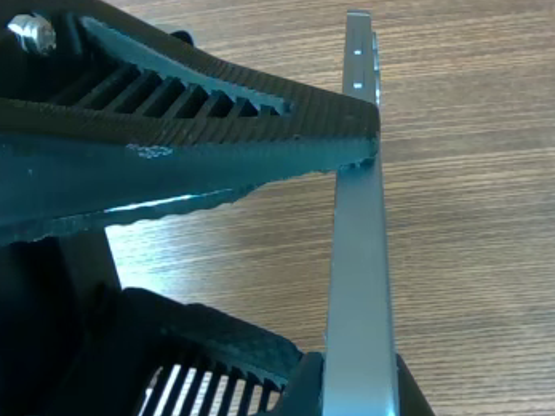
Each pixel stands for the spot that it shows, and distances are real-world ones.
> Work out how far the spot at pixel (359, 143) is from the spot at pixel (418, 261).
About 8.6 inches, straight-line.
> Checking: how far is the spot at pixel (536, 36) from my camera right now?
I'd estimate 12.1 inches.
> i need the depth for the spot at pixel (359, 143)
It's 3.5 inches away.
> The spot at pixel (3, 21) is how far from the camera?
The camera is 3.7 inches from the spot at pixel (3, 21).
